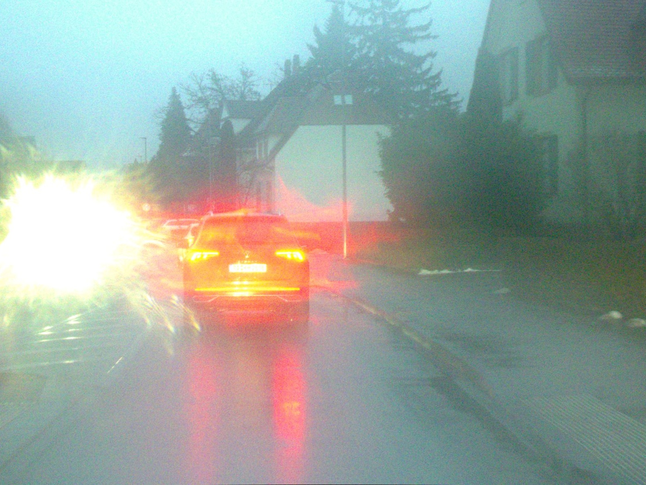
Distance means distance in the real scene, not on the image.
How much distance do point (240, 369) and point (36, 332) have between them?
6.99 meters

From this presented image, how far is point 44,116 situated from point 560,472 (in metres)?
5.75

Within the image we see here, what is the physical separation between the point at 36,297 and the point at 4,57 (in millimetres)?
2064

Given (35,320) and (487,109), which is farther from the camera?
(487,109)

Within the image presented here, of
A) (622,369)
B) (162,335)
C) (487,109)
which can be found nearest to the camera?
(622,369)

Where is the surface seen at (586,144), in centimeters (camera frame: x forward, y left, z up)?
(3661, -697, 259)

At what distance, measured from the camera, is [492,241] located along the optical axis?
34.2 metres

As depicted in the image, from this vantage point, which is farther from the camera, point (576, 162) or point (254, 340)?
point (576, 162)

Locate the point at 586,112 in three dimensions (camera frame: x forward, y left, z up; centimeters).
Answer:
(3662, -699, 340)

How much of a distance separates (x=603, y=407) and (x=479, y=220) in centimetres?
2331

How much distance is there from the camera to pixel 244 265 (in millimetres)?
18787

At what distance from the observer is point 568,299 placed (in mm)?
21124

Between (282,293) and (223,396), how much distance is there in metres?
1.59

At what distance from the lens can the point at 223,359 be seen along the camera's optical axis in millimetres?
18594

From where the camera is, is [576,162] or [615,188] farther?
[576,162]

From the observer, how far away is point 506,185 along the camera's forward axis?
33.8 meters

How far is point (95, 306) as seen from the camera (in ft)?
39.4

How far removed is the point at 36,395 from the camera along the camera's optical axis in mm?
11455

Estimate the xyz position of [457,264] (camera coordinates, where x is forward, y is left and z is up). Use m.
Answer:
(34.83, -3.39, -0.55)

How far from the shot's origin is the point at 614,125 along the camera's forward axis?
36507 millimetres

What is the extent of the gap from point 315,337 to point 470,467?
10.1m

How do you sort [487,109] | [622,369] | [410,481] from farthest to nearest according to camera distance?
[487,109]
[622,369]
[410,481]

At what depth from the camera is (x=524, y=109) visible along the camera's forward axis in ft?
138
